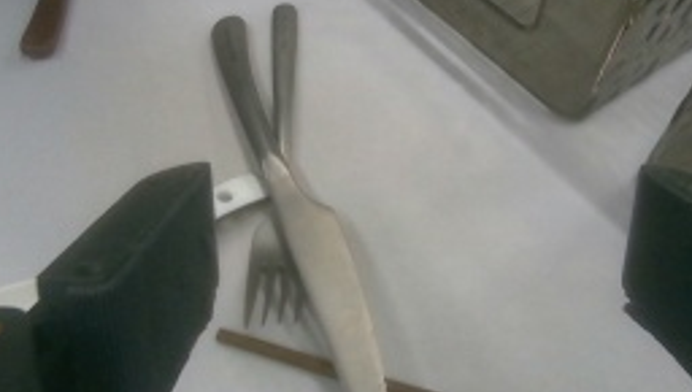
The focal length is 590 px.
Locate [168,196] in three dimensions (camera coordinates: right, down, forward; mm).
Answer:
(-25, 0, 86)

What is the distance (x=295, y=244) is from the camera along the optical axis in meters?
0.219

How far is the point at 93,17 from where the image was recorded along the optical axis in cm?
31.2

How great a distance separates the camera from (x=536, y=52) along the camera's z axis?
0.846ft

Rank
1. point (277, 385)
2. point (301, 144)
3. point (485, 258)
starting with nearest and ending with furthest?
1. point (277, 385)
2. point (485, 258)
3. point (301, 144)

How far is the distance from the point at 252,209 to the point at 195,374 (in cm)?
6.7

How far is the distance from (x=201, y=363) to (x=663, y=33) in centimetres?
23.5

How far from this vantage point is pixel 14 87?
0.929ft

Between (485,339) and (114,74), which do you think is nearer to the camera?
(485,339)

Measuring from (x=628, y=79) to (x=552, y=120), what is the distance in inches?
1.59

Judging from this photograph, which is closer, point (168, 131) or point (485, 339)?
point (485, 339)

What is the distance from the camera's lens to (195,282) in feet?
0.294

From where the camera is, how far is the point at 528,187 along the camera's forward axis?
0.817 feet

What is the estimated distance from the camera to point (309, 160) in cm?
25.8

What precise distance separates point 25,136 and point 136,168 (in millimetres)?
57

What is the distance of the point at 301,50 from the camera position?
297 millimetres

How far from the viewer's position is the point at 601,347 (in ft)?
0.691

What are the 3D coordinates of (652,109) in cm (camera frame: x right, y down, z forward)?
(14.7, -4.1, 27.3)

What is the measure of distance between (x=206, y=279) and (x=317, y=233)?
4.96 inches

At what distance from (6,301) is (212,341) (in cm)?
7.0

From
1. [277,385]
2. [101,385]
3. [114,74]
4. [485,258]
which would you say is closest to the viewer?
[101,385]

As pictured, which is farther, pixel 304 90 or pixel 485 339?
pixel 304 90

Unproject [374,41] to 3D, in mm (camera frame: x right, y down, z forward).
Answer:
(15, -80, 300)
